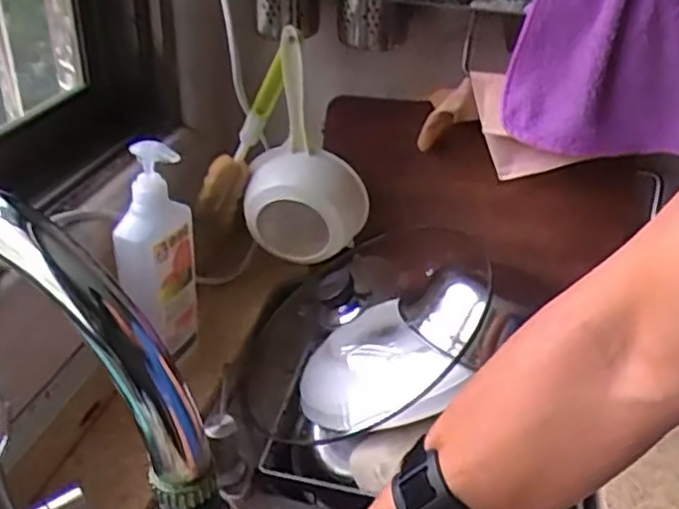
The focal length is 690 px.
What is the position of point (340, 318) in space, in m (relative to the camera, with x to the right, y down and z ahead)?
(0.001, 0.063, 0.683)

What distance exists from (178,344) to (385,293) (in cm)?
22.9

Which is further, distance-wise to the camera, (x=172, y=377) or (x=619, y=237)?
(x=619, y=237)

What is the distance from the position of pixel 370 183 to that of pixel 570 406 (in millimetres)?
479

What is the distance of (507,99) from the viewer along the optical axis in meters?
0.656

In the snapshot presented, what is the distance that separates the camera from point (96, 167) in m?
0.667

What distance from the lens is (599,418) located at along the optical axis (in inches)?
13.55

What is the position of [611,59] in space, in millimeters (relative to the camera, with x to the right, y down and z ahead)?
(239, -172, 607)

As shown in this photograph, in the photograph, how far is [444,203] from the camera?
2.570 feet

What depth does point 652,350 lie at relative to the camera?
32.1 centimetres

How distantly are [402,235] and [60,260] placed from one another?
0.573 metres

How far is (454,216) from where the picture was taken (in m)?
0.779

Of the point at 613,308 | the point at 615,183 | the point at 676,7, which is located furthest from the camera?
the point at 615,183

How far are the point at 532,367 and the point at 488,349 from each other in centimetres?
29.7

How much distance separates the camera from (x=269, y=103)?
0.740m

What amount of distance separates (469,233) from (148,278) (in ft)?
1.153

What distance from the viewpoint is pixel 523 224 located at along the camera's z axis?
29.99 inches

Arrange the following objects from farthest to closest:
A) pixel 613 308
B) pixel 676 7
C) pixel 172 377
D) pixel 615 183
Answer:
pixel 615 183, pixel 676 7, pixel 613 308, pixel 172 377

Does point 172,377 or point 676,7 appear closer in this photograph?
point 172,377

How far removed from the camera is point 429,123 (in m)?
0.758

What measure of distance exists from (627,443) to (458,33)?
53.8 cm

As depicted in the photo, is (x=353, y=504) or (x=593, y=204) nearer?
(x=353, y=504)

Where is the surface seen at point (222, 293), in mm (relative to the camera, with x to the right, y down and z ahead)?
(-141, 47, 831)
